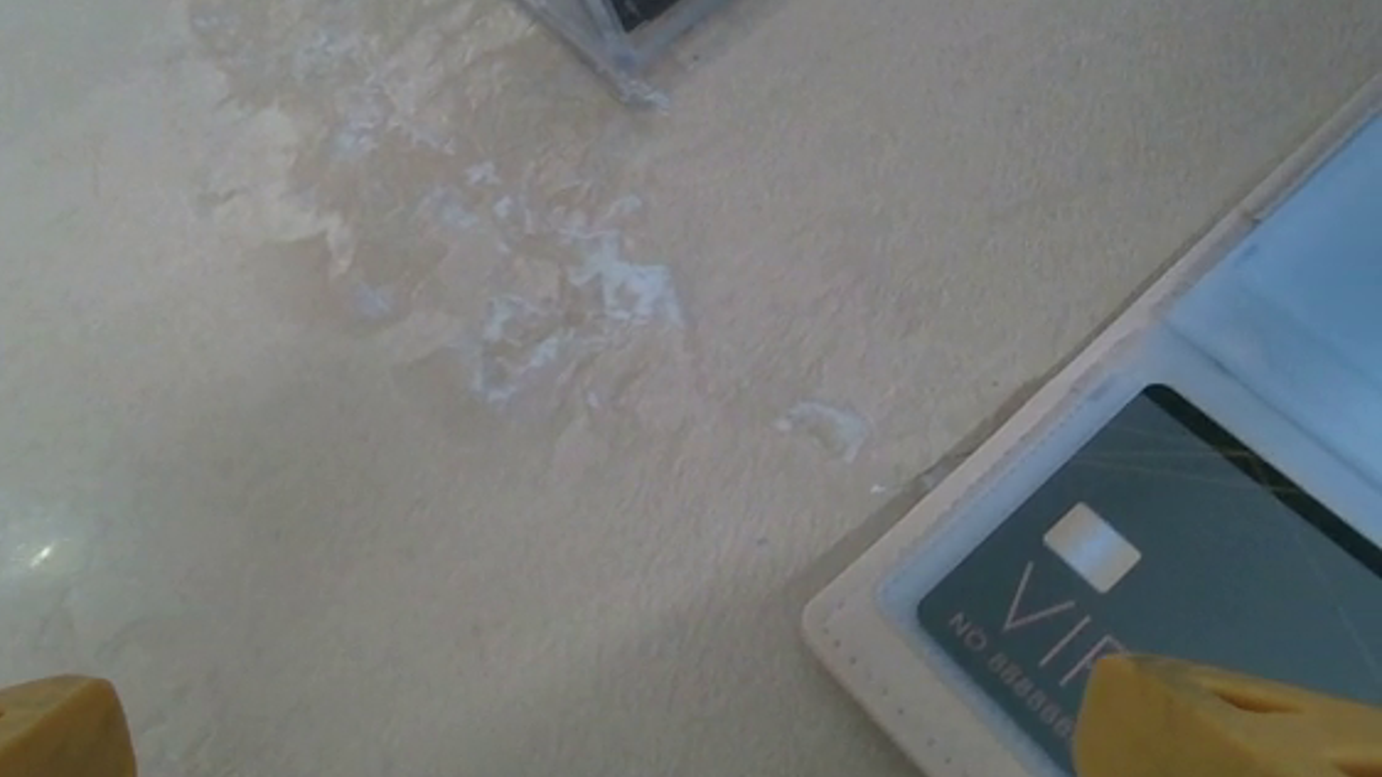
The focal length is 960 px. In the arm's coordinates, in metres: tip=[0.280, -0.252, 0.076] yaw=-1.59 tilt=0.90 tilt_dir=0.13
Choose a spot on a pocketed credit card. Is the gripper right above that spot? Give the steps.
Pocketed credit card: pixel (1223, 561)
Spot straight below the gripper: (666, 742)
Offset right in the picture ≈ 0.082 m
Offset up in the picture ≈ 0.024 m
Picture right, in the arm's axes = (cos(yaw), sin(yaw)) = (cos(-1.59), sin(-1.59)) = (-0.019, -1.000)
Picture up, in the arm's axes = (-sin(yaw), cos(yaw)) = (1.000, -0.019)
Move = offset right × picture right + offset up × picture up = 0.082 × (-0.019, -1.000) + 0.024 × (1.000, -0.019) = (0.022, -0.082) m
Target = tip + move = (0.280, -0.252) + (0.022, -0.082) = (0.302, -0.334) m
Distance to move = √(0.022² + (-0.082)²) = 0.085 m
Lined up (within 0.02 m)? 0.085 ≥ 0.02, so no
